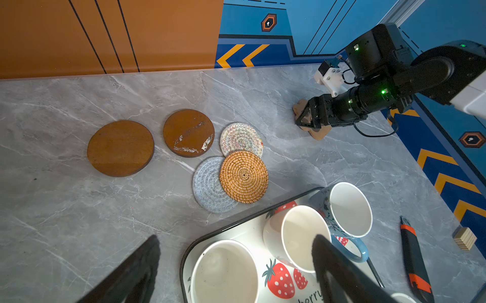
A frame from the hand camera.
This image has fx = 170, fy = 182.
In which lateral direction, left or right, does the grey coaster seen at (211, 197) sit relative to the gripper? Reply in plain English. To center on the grey coaster seen at (211, 197), the arm must translate left.
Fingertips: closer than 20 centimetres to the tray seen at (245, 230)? no
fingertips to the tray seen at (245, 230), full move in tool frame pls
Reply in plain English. The hand-frame displacement from the fingertips to the tray seen at (245, 230) is 2.0 centimetres to the right, 19.0 centimetres down and 16.4 centimetres forward.
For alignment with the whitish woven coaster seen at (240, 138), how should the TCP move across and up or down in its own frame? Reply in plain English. In the gripper frame, pointing the fingers straight at the whitish woven coaster seen at (240, 138) calls for a shift of 1.3 centimetres to the right and 7.5 centimetres down.
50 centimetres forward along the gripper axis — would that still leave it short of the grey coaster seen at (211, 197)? no
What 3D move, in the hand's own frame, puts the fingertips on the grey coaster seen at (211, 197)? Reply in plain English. The TCP reaches the grey coaster seen at (211, 197) after a tool-frame translation of 4.6 centimetres to the left, 14.3 centimetres down and 19.9 centimetres forward.
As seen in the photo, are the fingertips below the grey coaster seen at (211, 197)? Yes.
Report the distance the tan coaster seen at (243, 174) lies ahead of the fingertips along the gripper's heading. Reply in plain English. For the fingertips to be even with the tan coaster seen at (243, 174), the arm must advance 24.4 centimetres.
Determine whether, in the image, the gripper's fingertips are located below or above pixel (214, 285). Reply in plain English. The gripper's fingertips appear above pixel (214, 285) in the image.
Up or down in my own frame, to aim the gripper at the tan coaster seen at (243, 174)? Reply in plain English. For pointing at the tan coaster seen at (243, 174), the required vertical shift in the tool frame is down.
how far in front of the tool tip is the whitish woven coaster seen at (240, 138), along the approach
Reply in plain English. Depth-wise, along the approach, the whitish woven coaster seen at (240, 138) lies in front of the fingers by 31.4 centimetres.
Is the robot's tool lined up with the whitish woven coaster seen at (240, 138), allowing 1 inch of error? no
